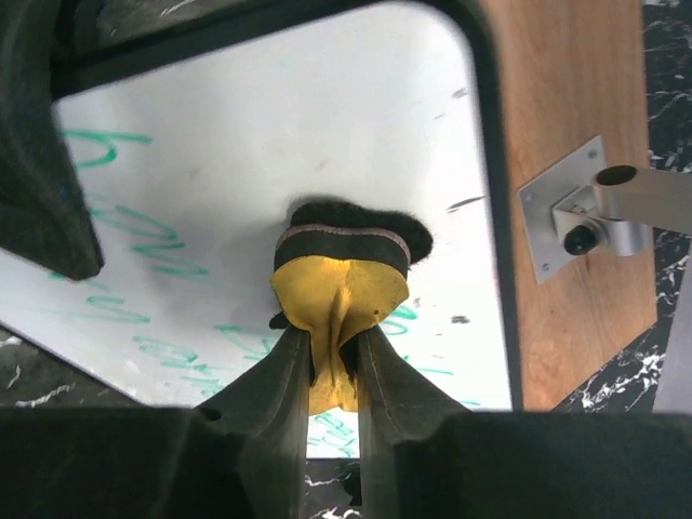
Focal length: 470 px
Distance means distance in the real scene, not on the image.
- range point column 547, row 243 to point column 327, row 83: 15 inches
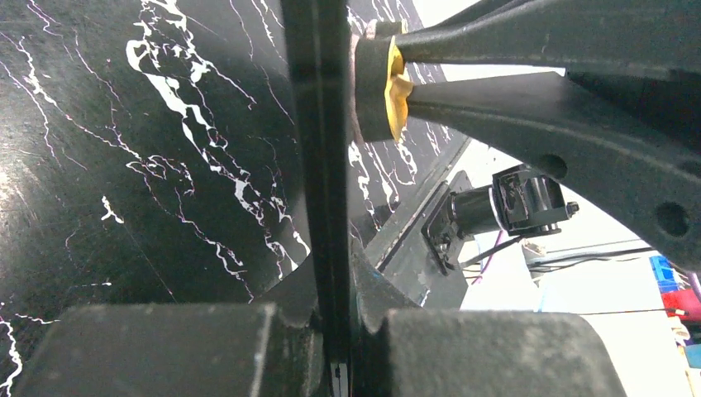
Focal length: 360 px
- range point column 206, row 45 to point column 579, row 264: 30 inches
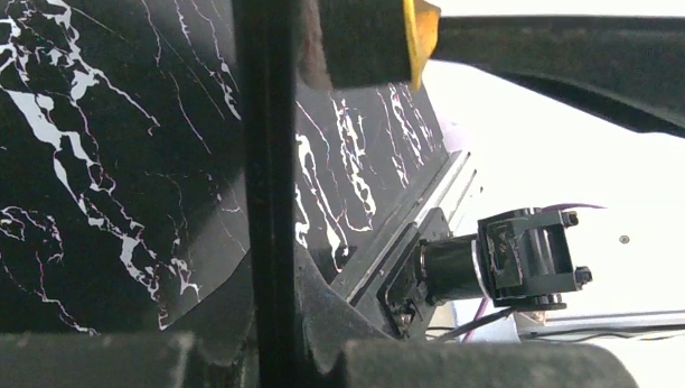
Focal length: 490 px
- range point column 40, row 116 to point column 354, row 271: 11 inches
